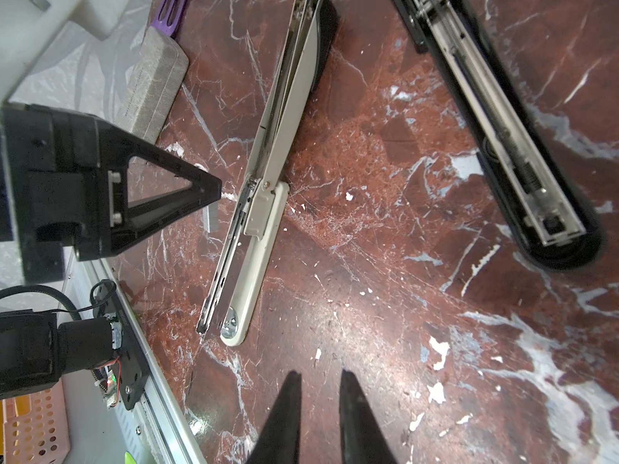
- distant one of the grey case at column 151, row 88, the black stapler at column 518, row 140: grey case
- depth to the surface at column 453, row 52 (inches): 5.3
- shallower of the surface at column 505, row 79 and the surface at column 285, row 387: surface at column 285, row 387
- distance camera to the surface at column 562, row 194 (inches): 3.9
